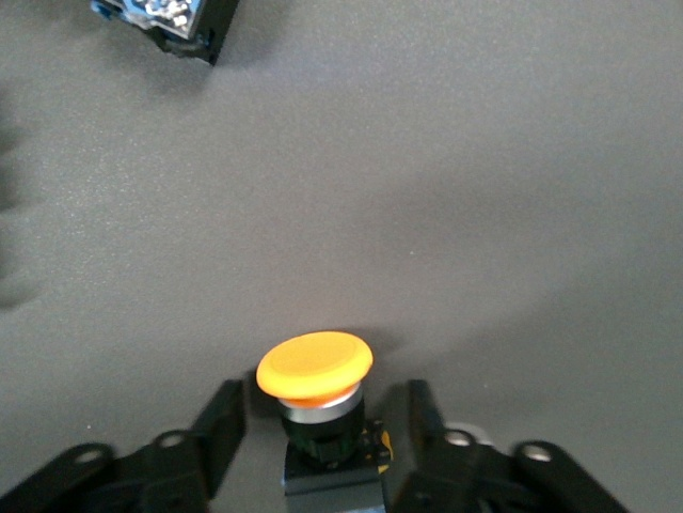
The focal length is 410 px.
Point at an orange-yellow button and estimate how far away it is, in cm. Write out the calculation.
Position in the image: (312, 369)
Edges: (262, 388), (369, 347)
Apparent span = √((369 − 262)² + (388 − 347)²) = 115 px
True span ≈ 3.8 cm
Distance from the camera = focal length × true span / apparent span = 410 × 3.8 / 115 = 13.5 cm
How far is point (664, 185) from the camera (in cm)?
15.8
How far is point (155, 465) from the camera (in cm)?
10.2
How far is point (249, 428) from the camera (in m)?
0.164
